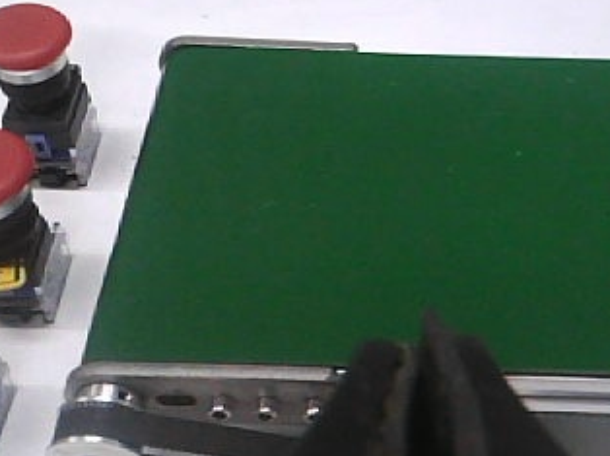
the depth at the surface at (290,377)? 28.9 cm
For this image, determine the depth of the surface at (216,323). 30.5 cm
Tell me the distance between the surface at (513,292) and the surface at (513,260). 1.3 cm
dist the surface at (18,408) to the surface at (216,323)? 10.7 cm
